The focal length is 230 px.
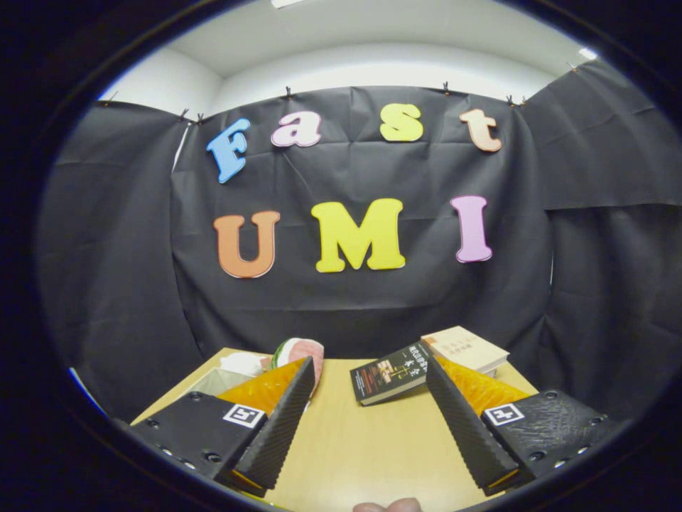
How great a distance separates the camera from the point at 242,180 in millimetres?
959

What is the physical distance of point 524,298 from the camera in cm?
77.4

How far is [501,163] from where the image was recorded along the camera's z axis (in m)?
0.78

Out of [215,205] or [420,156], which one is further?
[215,205]

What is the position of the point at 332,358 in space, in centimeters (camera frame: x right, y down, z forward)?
(-5.5, 51.5, 91.6)

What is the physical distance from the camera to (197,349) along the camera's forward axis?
0.96 metres

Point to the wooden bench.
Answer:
(371,440)

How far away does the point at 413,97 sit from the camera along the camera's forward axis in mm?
816

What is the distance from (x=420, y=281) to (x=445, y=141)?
0.73m

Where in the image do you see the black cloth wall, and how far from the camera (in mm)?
[371,299], 893 mm

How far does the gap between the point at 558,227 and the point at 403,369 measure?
98.6 centimetres

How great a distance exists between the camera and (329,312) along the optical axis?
91.4cm

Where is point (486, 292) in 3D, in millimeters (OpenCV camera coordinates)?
(621, 182, 829)

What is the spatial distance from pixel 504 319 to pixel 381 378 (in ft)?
2.23

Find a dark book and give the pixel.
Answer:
[391, 374]

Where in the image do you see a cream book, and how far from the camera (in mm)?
[464, 348], 538 mm

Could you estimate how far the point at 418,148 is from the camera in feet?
2.75

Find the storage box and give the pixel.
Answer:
(219,380)

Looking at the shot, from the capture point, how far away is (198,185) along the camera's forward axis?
964 mm

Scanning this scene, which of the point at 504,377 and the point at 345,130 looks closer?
the point at 504,377

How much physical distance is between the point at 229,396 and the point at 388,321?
0.86 meters

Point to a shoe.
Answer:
[299, 353]
